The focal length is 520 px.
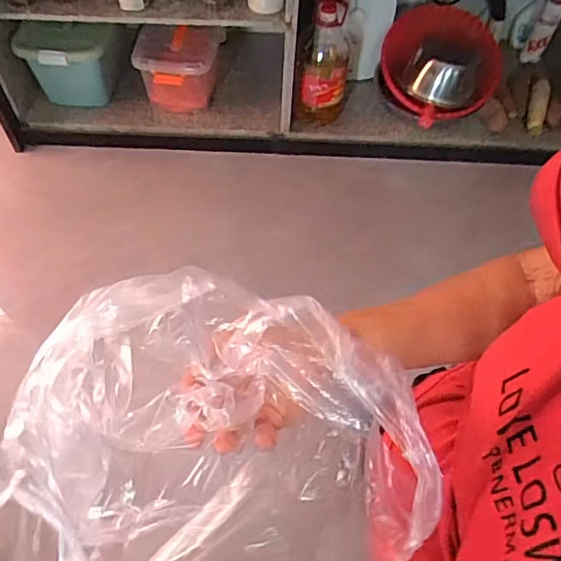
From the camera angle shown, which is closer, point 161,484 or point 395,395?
point 395,395

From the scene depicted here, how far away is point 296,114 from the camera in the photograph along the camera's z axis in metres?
1.615

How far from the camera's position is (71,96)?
62.69 inches

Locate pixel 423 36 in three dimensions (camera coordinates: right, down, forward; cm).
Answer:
(42.4, -73.0, 165.0)

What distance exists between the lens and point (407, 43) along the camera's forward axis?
5.427ft

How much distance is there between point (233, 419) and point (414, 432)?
129 mm

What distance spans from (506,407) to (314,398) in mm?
128

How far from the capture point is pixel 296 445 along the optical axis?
0.385m

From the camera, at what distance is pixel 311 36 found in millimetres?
1586

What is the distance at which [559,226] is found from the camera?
325 millimetres

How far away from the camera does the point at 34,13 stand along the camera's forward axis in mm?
1358

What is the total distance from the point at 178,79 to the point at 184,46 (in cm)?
10.1

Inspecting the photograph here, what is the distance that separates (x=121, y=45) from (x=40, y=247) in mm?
607

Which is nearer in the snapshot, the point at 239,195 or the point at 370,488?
the point at 370,488

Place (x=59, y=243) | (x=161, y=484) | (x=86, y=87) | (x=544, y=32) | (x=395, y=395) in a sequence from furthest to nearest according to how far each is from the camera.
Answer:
1. (x=544, y=32)
2. (x=86, y=87)
3. (x=59, y=243)
4. (x=161, y=484)
5. (x=395, y=395)

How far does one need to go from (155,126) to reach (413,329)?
4.550 ft

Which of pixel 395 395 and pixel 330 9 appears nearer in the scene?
pixel 395 395

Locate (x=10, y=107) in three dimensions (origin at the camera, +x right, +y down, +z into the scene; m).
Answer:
(-0.804, -0.509, 1.530)

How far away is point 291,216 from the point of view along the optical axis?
1.650 m

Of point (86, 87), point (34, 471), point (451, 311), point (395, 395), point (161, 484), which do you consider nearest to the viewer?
point (34, 471)

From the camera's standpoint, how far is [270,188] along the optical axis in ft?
5.386

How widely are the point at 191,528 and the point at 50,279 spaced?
1.237m

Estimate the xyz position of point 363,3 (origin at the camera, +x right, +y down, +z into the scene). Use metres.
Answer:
(0.241, -0.820, 1.621)
